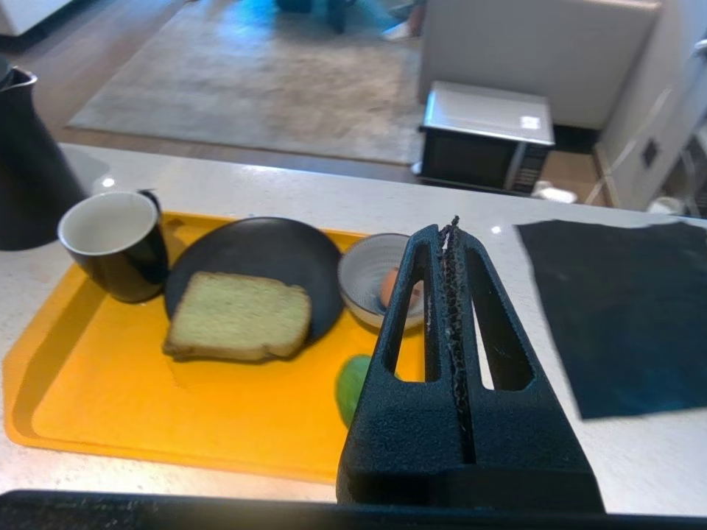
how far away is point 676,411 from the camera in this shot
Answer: 46.2 cm.
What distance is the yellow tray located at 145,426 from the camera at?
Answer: 45.8 cm.
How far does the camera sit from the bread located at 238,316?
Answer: 49.7 cm.
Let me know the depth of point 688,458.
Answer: 43.1 cm.
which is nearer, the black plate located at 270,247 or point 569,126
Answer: The black plate located at 270,247.
